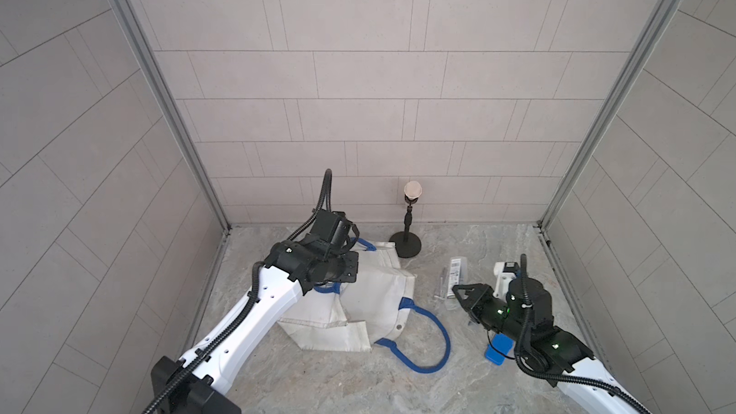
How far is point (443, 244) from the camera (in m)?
1.174
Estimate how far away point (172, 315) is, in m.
0.931
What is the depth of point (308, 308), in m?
0.815
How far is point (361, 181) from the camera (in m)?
1.129
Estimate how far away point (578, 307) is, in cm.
105.7
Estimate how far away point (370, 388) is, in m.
0.854
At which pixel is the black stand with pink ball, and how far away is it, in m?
(412, 190), 0.948 m
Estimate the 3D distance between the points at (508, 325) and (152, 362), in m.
0.570
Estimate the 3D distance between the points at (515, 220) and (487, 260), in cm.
24.4
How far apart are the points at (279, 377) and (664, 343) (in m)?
0.920
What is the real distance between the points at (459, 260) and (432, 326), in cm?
25.2
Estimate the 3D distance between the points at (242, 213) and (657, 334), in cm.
125.5
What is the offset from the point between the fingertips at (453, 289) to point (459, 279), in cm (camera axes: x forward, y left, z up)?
0.1, -1.3, 2.1
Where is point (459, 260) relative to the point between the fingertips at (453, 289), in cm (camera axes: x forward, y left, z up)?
3.3, -2.1, 6.4
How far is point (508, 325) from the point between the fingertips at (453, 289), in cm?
16.7
